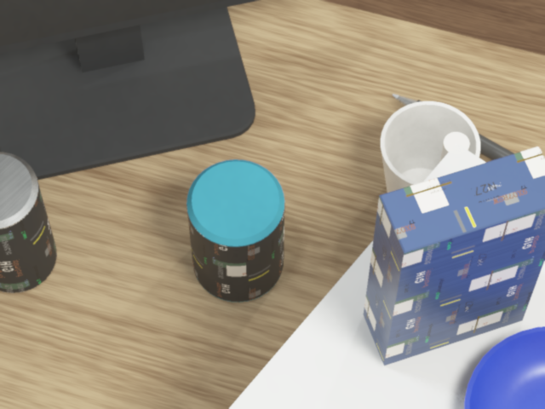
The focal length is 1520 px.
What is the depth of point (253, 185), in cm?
115.2
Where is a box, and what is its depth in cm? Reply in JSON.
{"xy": [456, 256], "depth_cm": 84.9}
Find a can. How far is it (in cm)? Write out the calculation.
Location: (237, 229)
Endpoints: (189, 230), (283, 230)
Apparent size = 283 − 189 = 94 px
Real size ≈ 7.2 cm
Distance from the camera = focal length × real size / apparent size = 1520 × 7.2 / 94 = 116.4 cm
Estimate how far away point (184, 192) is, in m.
1.274
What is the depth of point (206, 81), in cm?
131.3
